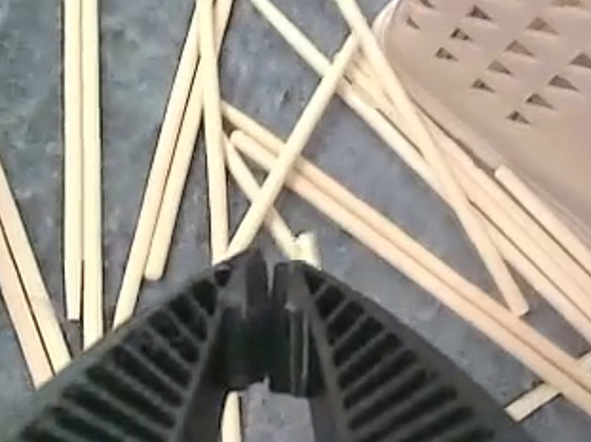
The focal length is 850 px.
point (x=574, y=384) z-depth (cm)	28
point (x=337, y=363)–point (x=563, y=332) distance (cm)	20
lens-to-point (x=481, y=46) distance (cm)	25
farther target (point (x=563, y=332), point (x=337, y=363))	point (x=563, y=332)
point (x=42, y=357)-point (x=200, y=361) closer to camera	point (x=200, y=361)
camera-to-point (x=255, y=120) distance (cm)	29
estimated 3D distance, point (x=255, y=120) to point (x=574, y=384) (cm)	14
